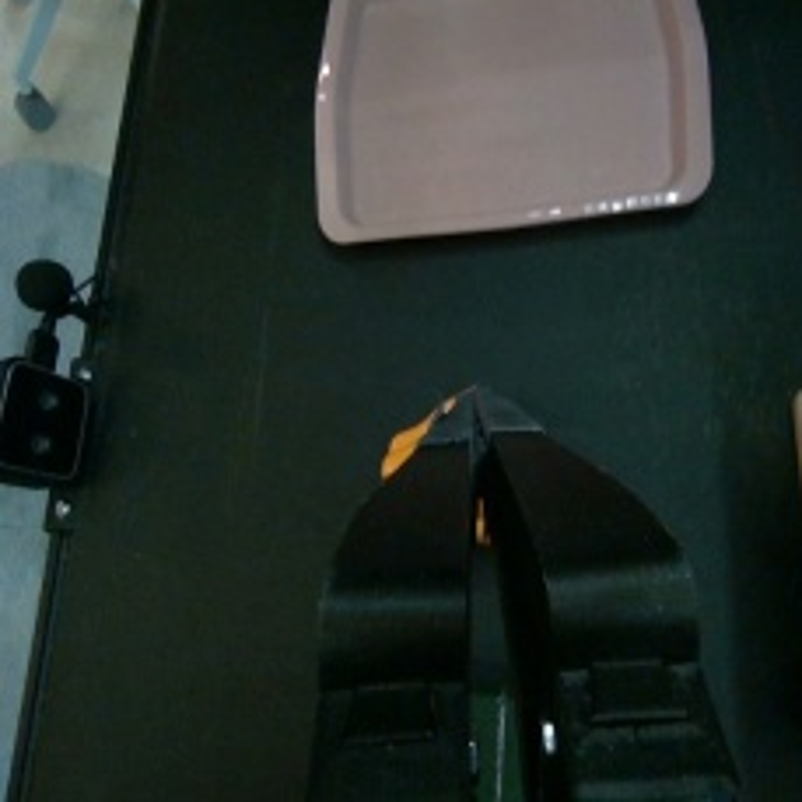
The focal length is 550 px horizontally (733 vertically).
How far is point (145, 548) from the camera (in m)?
0.29
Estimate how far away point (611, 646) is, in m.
0.07
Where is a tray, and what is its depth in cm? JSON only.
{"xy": [509, 92], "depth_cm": 34.0}
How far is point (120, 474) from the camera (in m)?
0.31
